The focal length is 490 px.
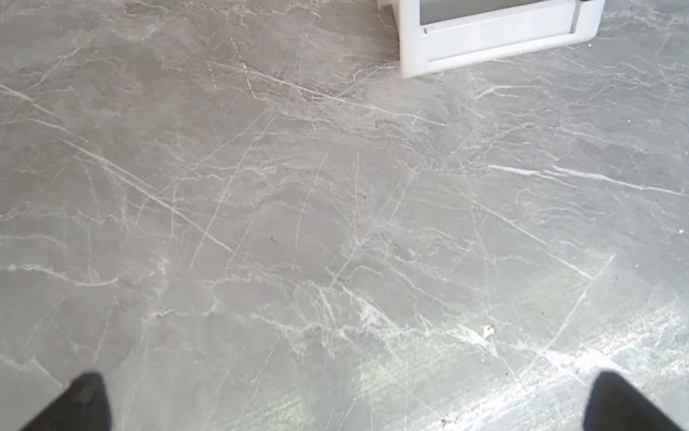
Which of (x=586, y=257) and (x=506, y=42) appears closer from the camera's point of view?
(x=506, y=42)

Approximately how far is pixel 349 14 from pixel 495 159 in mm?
127

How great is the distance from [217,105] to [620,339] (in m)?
0.278

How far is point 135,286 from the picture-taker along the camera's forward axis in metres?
0.299

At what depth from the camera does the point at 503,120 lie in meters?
0.308

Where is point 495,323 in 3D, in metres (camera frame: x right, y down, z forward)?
(0.090, 0.057, 0.306)

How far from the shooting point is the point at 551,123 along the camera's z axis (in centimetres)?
30.9

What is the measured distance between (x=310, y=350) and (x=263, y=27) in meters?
0.185

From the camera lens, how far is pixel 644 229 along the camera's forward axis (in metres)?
0.310

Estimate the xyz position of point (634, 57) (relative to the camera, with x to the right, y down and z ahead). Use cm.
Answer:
(19.3, -9.8, 31.1)

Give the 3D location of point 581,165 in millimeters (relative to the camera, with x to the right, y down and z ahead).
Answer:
(150, -31, 309)

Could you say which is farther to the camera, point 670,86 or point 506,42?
point 670,86

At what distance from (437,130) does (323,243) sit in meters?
0.096

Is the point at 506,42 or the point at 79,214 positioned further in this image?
the point at 79,214

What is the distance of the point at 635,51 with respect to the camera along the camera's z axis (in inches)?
12.25

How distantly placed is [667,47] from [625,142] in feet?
0.230

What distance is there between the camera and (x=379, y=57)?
0.305 m

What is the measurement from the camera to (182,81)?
30.1cm

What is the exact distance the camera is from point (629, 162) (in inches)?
12.21

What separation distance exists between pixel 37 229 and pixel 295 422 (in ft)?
0.594

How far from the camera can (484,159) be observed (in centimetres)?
30.7
